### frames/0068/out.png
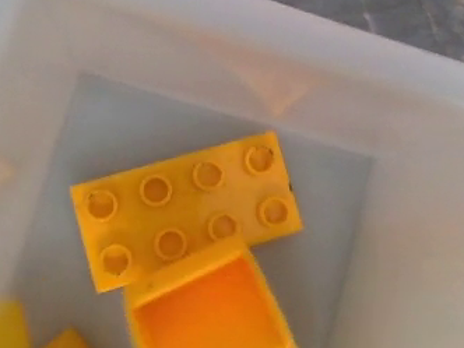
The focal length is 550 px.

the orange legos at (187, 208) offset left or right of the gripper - 0.6 in left
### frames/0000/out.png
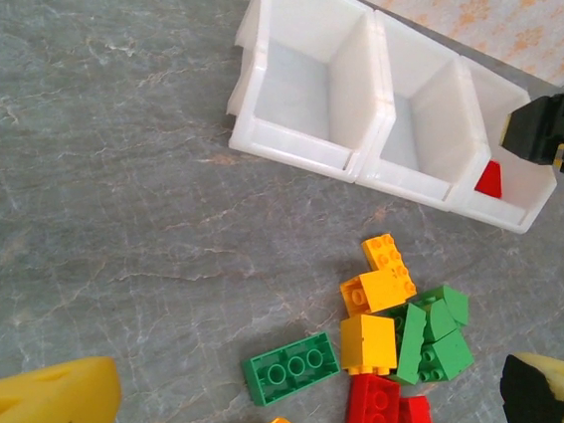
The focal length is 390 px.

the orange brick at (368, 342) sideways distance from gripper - 1.8 in right
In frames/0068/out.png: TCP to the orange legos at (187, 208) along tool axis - 2.4 in
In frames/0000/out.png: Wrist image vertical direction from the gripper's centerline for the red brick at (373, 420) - down
